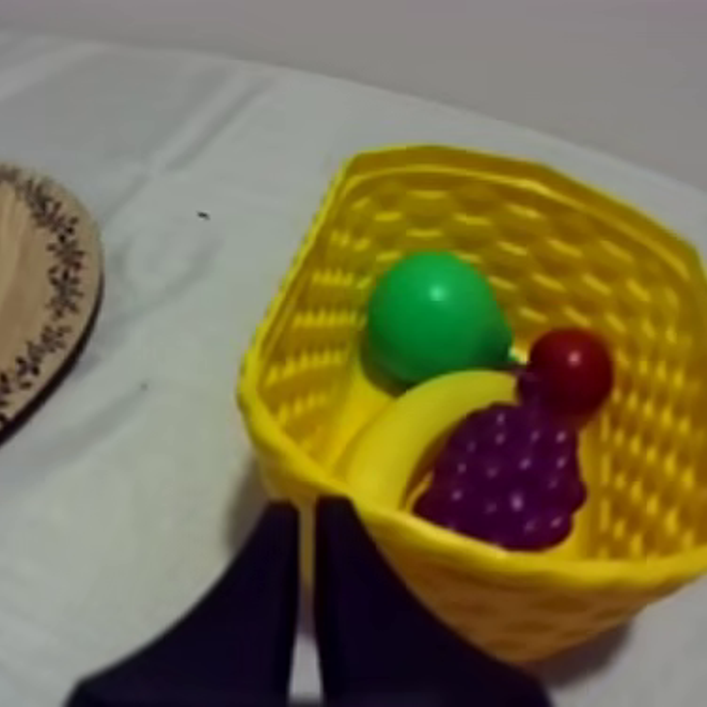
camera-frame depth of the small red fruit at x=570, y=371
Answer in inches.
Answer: 13.9
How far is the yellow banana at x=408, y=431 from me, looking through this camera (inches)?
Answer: 12.4
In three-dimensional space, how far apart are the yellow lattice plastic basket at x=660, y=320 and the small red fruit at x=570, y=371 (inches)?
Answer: 2.1
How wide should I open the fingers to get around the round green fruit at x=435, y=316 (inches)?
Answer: 2.6
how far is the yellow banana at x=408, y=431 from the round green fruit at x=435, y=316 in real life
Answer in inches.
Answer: 2.4
